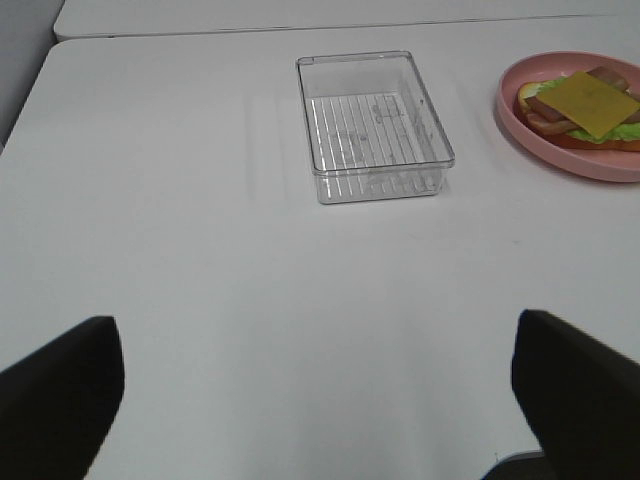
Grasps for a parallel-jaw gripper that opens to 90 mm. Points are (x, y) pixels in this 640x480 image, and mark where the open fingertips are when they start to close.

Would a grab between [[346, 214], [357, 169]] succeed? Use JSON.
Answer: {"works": true}

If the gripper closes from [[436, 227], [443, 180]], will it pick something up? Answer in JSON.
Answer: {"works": false, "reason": "finger_hits_object"}

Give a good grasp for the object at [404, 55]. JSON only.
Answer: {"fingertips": [[399, 119], [441, 115]]}

